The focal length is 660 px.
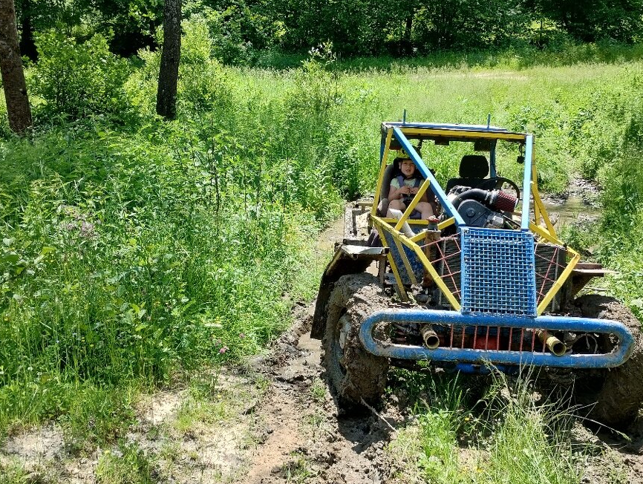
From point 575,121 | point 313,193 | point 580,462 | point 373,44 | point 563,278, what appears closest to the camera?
point 580,462

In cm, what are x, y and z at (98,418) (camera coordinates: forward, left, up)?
(462, 154, -122)

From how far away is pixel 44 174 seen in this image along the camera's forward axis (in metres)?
7.11

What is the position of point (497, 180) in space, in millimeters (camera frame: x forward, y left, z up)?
(6921, -1847, 648)

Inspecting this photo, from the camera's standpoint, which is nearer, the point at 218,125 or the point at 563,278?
the point at 563,278

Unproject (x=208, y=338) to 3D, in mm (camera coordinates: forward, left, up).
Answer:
(5985, 1014, -870)

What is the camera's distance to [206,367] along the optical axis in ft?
18.9

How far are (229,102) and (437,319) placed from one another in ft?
41.2

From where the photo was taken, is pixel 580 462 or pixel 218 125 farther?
pixel 218 125

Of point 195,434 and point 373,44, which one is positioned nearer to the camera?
point 195,434

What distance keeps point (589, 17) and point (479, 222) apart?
3576 cm

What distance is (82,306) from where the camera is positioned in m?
5.28

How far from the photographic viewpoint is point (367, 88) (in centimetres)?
2012

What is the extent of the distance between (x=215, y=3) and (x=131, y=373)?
3510cm

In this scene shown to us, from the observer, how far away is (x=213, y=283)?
6.55 m

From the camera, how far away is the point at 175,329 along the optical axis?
5767 mm

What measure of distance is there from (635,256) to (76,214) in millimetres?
6094

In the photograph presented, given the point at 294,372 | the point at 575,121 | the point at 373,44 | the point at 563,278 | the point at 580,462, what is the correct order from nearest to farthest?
the point at 580,462 < the point at 563,278 < the point at 294,372 < the point at 575,121 < the point at 373,44

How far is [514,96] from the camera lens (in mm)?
19048

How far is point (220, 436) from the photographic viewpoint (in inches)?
192

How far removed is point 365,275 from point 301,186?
17.4ft

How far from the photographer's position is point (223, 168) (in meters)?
9.25

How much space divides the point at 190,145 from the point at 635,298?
6046mm
